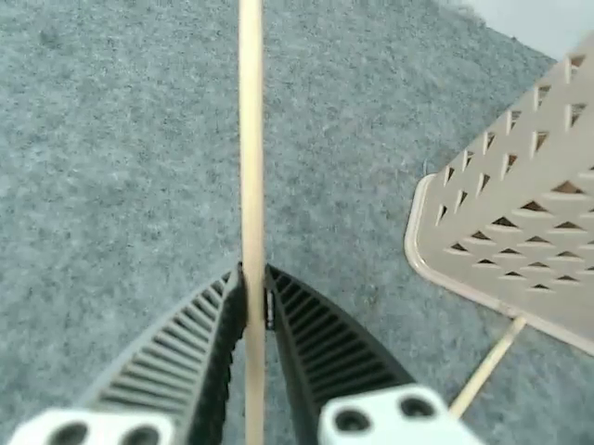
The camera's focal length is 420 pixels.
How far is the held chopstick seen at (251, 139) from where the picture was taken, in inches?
~4.5 in

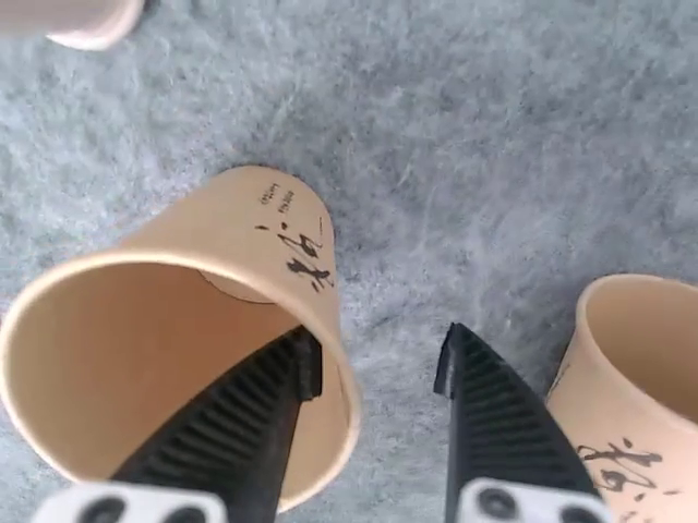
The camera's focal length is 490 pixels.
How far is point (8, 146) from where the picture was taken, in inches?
~6.6 in

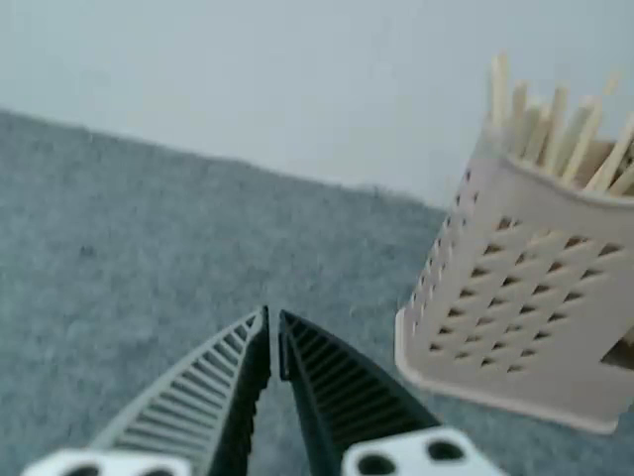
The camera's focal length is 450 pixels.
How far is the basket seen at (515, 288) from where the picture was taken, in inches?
~9.0 in

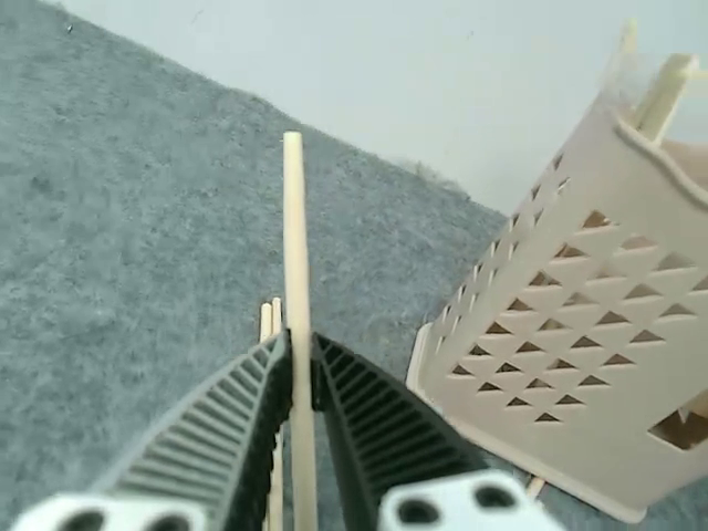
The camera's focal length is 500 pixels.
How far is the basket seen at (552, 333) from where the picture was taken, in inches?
~8.2 in

